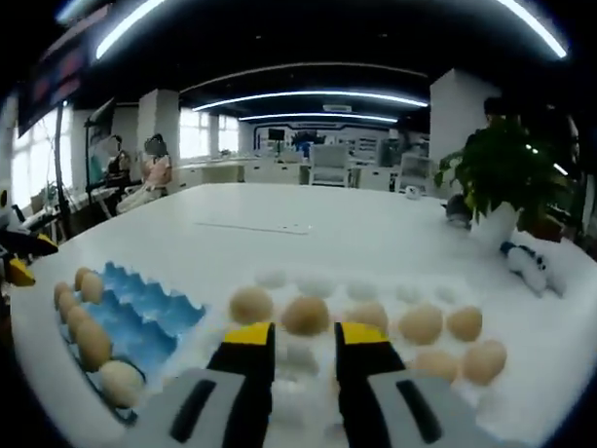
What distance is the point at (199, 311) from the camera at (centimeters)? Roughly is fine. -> Around 18 cm.
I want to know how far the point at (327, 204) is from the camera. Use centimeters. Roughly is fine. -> Around 67 cm.
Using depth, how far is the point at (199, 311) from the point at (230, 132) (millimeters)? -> Around 6729 mm.
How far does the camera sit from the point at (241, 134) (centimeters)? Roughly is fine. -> Around 603 cm.
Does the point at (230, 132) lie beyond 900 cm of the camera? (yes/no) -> No.
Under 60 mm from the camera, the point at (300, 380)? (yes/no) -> No.
